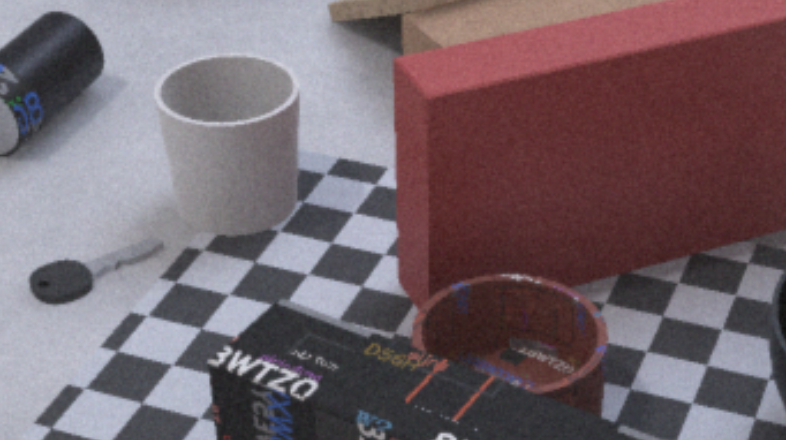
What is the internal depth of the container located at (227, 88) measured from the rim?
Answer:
4.6 centimeters
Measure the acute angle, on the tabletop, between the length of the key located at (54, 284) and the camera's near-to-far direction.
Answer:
56 deg
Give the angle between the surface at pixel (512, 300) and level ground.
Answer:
90 deg
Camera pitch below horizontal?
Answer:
34 deg
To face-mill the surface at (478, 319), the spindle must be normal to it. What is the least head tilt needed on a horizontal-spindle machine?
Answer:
0 deg
